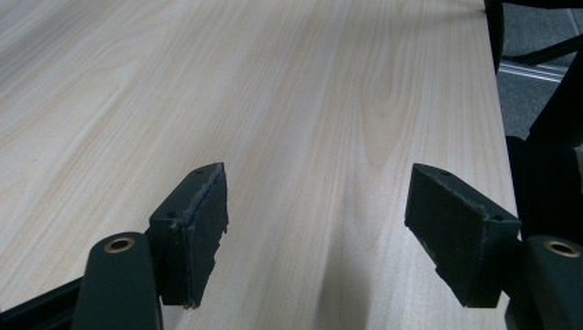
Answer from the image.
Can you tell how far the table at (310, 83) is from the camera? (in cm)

18.9 cm.

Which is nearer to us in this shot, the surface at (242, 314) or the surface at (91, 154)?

The surface at (242, 314).

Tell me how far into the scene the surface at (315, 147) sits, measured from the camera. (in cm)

16.2 cm.

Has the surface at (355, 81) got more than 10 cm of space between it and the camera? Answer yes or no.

Yes.

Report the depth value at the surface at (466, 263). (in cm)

7.4 cm.

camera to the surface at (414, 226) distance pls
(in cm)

9.7 cm.

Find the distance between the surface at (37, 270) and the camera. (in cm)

12.6 cm.

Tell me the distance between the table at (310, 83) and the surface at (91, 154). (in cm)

13.1 cm.

